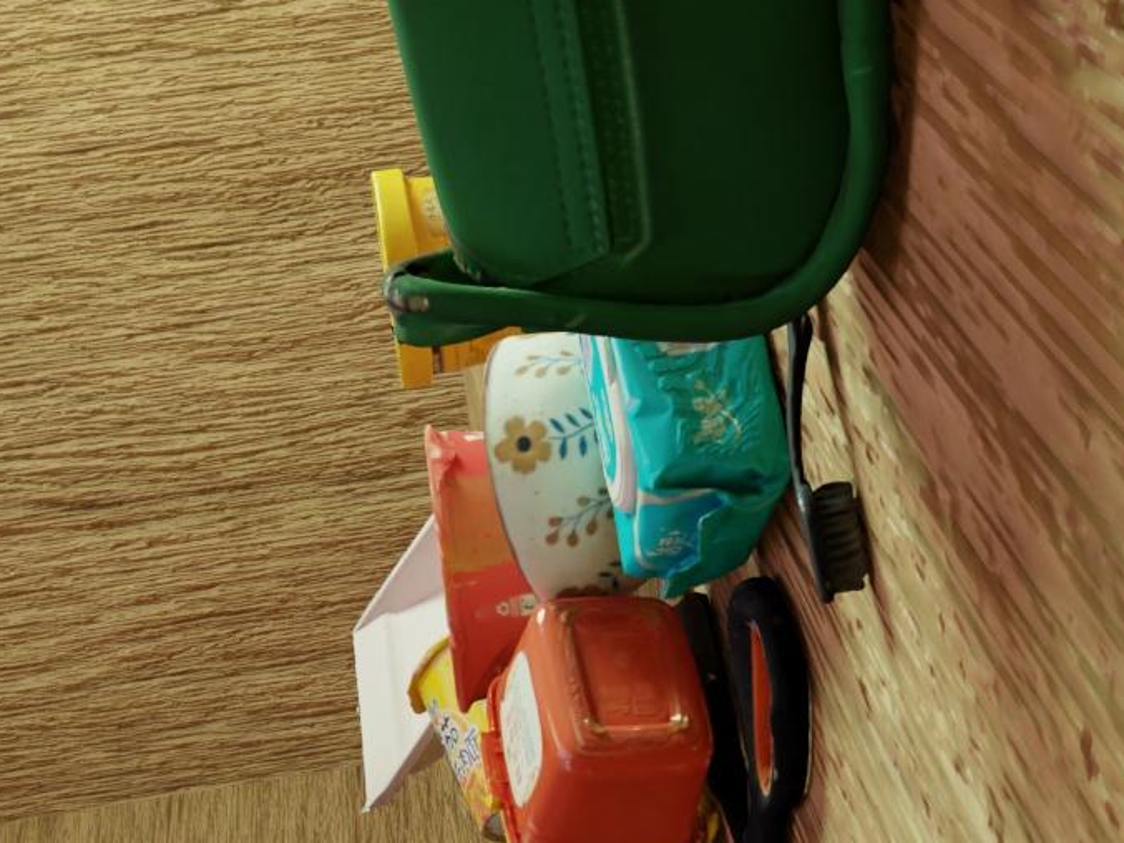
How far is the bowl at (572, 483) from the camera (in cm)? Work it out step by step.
Edge pixels: (515, 335), (584, 595)
Real size ~ 10.5 cm
Size in pixels = sqrt((584 - 515)**2 + (595 - 335)**2) = 269 px
Focal length ~ 1520 px
Distance = focal length * real size / size in pixels = 1520 * 10.5 / 269 = 59.3 cm
